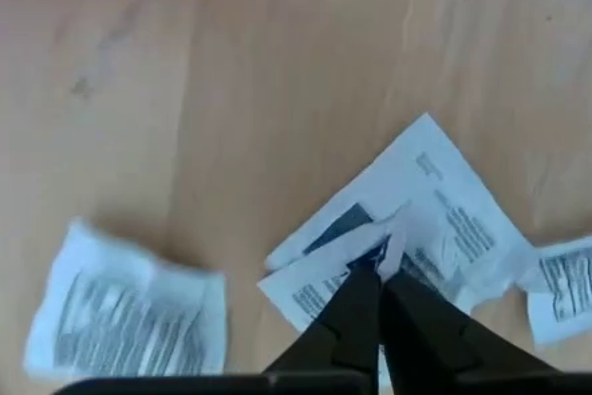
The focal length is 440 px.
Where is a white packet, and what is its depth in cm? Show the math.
Position in the image: (130, 320)
Edge pixels: (46, 294), (224, 356)
Apparent size = √((224 - 46)² + (356 - 294)²) = 188 px
Physical size ≈ 4.7 cm
Depth = focal length × physical size / apparent size = 440 × 4.7 / 188 = 11.0 cm
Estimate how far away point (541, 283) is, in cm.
11.6
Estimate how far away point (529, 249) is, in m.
0.114
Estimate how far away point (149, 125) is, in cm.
10.2
